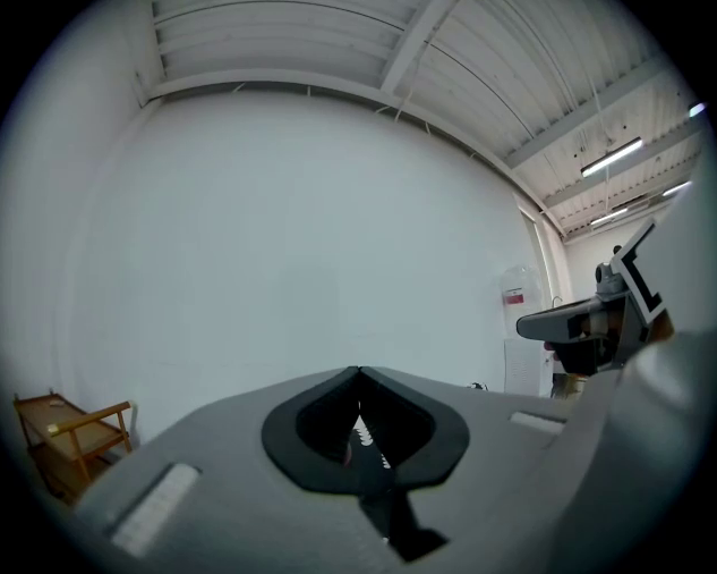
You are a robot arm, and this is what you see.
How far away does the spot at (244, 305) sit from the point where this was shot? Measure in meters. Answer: 0.484 meters
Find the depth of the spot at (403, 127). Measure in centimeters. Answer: 111.8 centimeters
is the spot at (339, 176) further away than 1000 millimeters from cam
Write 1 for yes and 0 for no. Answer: 0
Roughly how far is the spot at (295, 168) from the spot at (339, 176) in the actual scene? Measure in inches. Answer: 8.5 inches
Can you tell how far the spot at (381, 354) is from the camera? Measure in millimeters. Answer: 576 millimeters
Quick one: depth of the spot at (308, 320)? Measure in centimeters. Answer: 53.8 centimeters
